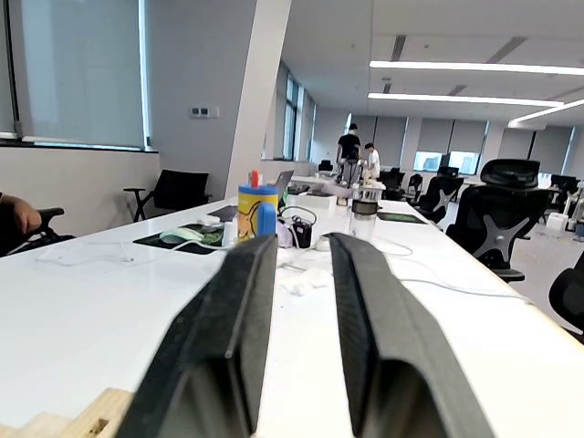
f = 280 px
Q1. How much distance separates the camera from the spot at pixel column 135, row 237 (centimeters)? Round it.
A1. Its depth is about 83 centimeters.

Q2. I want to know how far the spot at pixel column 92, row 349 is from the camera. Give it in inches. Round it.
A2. It's roughly 14 inches from the lens.

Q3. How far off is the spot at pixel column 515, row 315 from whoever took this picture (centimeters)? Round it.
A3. It's 55 centimeters away.

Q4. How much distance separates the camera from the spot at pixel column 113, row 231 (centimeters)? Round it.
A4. About 88 centimeters from the camera.

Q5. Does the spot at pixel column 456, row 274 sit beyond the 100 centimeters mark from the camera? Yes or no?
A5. No.

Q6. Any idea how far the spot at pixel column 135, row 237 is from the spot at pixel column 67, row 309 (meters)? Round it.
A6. Estimated: 0.42 meters.

